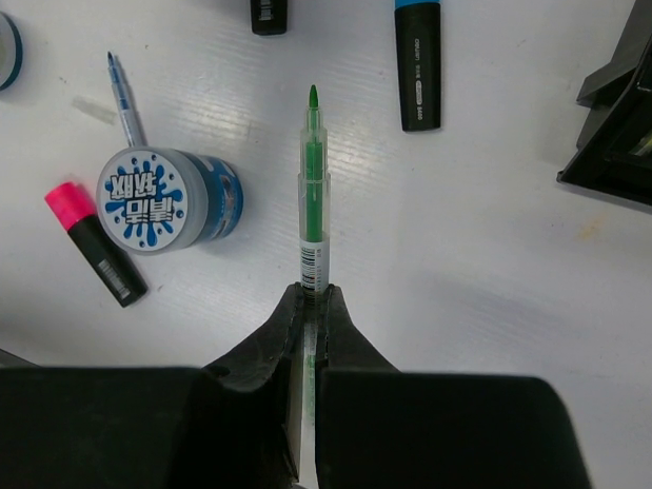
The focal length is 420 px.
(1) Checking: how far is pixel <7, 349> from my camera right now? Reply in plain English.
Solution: 36 cm from the camera.
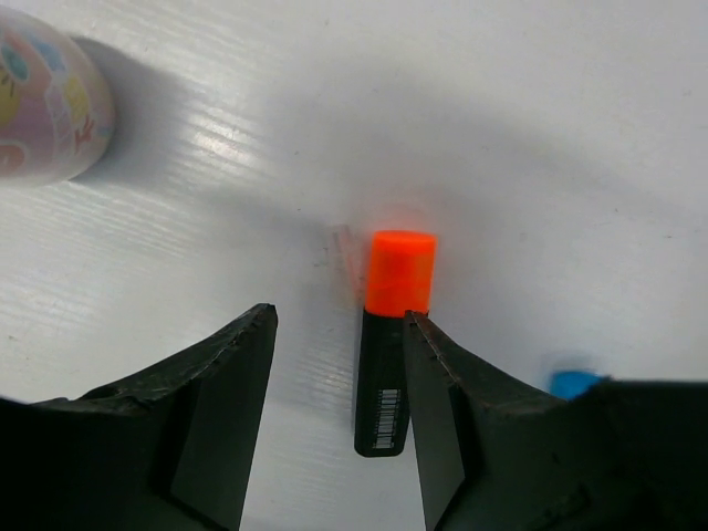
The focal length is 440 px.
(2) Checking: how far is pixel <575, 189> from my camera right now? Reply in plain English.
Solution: 19 cm from the camera.
